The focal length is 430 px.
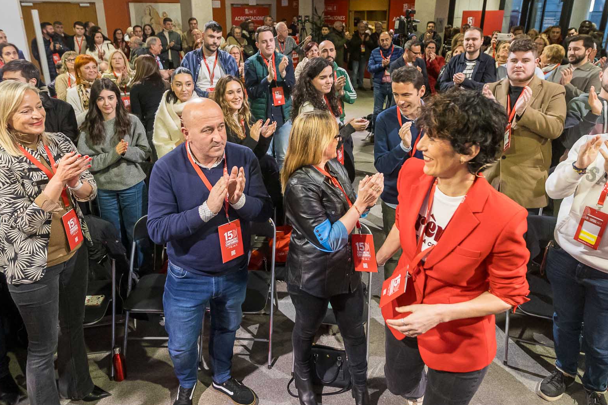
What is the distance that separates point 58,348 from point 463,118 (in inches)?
87.9

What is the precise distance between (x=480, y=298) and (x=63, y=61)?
18.9 ft

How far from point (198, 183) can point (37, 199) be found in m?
0.66

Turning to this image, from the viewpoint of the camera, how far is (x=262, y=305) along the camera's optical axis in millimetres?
2606

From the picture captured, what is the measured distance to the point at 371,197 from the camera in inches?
76.5

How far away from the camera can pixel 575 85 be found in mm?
4351

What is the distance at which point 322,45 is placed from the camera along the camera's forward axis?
5709mm

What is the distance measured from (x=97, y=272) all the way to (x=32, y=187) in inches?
50.1

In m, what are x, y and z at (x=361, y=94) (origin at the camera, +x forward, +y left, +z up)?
(11.38, -1.52, 2.85)

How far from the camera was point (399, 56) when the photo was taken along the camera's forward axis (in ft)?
23.5

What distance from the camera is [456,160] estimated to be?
150 centimetres

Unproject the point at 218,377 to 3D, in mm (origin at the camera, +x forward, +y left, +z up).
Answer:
(2562, 495, -1018)

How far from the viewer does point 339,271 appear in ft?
6.76

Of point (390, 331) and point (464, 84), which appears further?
point (464, 84)

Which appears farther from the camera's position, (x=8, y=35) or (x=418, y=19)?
(x=418, y=19)

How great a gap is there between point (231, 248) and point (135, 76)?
3242 millimetres

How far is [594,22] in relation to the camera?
1068 cm

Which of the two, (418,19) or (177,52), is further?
(418,19)

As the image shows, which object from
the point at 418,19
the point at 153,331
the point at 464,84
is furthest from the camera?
the point at 418,19

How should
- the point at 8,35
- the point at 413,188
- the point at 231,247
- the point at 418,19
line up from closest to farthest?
1. the point at 413,188
2. the point at 231,247
3. the point at 8,35
4. the point at 418,19

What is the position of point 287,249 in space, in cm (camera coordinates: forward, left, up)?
(334, 13, -36)

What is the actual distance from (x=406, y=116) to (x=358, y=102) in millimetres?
7593

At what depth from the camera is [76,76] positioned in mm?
4584
